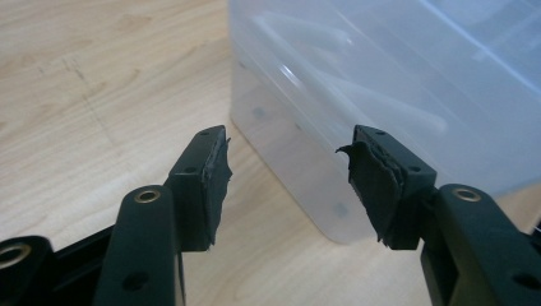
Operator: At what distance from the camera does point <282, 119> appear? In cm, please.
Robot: It's about 19.7 cm away.
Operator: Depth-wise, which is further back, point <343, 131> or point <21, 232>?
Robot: Probably point <21, 232>.
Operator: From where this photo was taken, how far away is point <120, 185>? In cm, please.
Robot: Close to 22.1 cm.
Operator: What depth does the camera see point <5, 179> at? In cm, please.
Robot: Roughly 20.9 cm.
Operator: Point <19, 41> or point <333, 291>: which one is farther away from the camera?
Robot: Point <19, 41> is further.
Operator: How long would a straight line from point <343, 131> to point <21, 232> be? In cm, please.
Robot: Approximately 23.1 cm.
